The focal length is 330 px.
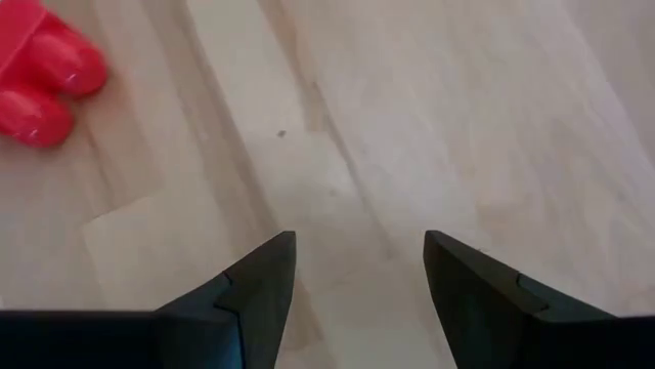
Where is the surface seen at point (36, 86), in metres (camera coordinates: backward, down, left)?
(-0.156, -0.047, 0.140)

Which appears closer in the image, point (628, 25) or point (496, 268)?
point (496, 268)

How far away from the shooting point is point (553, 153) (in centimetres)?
16.7

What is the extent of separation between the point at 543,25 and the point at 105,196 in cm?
24.7

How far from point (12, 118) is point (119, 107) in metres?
0.042

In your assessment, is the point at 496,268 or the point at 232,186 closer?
the point at 496,268

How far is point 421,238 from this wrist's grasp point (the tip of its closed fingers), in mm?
65

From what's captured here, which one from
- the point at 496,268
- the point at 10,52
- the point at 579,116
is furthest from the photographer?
the point at 579,116

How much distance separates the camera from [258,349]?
7.0 cm

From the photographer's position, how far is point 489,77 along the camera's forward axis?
0.566 ft

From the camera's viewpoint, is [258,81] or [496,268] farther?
[258,81]

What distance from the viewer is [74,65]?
156 mm

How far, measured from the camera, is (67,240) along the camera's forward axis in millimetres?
168

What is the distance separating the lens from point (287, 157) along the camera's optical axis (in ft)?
0.558

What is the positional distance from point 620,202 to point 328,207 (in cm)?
14.6

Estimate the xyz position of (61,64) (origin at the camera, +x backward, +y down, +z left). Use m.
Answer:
(-0.154, -0.057, 0.126)

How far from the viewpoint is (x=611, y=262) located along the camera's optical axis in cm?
16.1

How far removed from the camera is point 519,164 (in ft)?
0.548

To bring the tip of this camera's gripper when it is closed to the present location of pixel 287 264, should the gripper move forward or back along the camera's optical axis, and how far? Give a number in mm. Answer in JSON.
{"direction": "back", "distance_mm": 19}

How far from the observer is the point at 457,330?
8.4cm

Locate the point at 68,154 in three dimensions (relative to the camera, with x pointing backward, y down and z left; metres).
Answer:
(-0.173, -0.017, 0.138)

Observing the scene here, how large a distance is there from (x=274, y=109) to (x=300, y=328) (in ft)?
0.363

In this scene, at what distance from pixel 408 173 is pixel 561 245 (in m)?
0.083

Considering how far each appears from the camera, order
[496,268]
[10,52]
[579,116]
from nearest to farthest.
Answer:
[496,268] → [10,52] → [579,116]

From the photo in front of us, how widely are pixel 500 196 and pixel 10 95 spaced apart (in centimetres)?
23.4

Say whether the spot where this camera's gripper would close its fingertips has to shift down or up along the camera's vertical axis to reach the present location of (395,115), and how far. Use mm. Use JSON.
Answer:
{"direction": "up", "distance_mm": 55}

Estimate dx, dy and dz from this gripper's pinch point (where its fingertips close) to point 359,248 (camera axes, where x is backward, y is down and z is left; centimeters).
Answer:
(-5.5, 1.2, -0.4)
